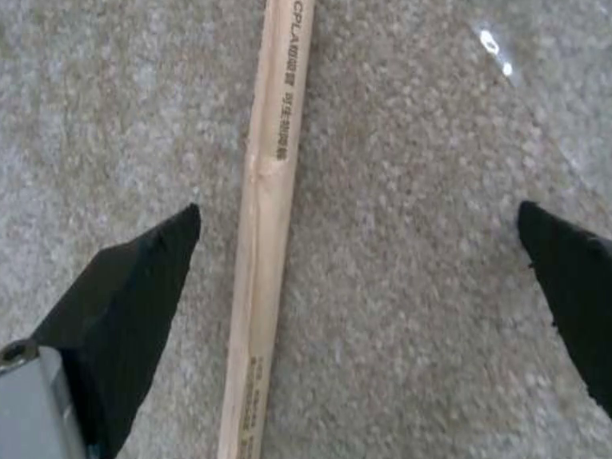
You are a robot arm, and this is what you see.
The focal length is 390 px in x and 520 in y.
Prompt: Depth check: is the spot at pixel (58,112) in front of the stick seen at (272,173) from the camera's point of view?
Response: No

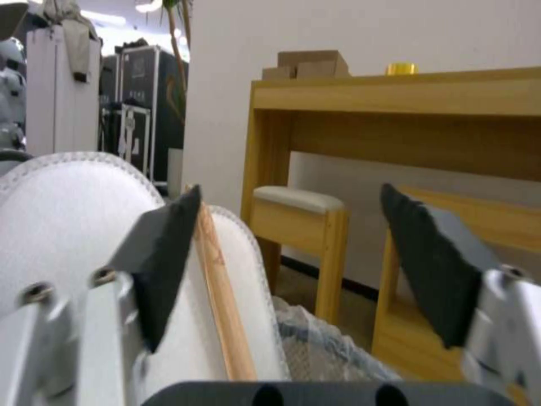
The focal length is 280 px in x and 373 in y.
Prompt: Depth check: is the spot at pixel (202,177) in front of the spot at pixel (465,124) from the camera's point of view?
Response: No

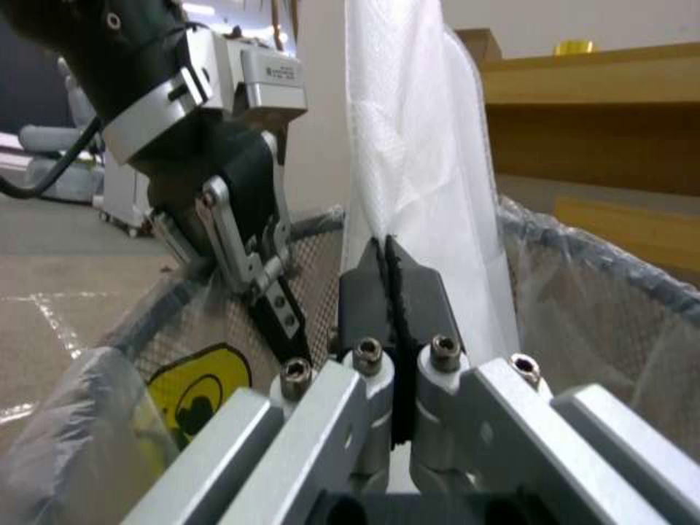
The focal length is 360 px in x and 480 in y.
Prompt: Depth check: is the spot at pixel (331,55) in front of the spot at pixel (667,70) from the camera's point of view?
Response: No

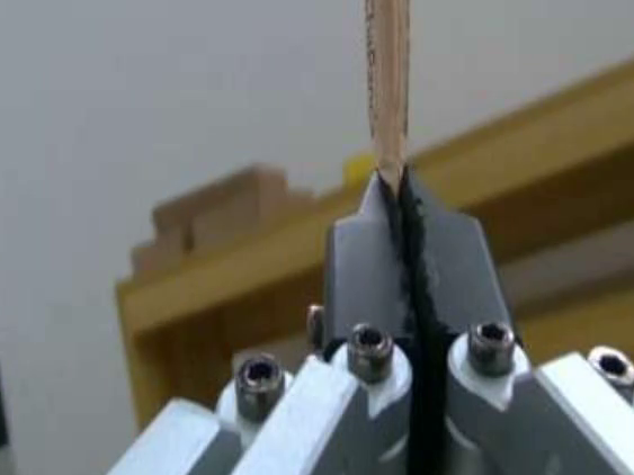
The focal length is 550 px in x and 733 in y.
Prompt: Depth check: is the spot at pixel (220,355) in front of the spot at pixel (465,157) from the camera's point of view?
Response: No

